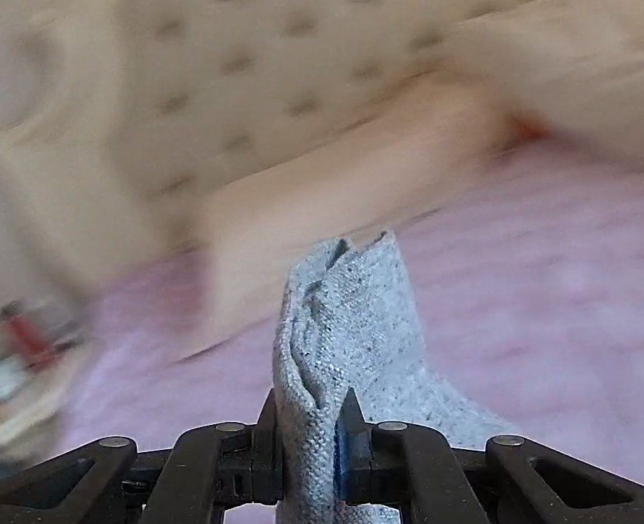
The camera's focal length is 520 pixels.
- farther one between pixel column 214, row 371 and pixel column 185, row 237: pixel column 185, row 237
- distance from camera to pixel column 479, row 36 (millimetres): 814
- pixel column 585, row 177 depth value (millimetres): 617
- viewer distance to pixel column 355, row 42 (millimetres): 1106
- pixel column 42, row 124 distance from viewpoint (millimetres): 1119
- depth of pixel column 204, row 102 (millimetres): 1125
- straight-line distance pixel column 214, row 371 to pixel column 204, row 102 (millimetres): 669
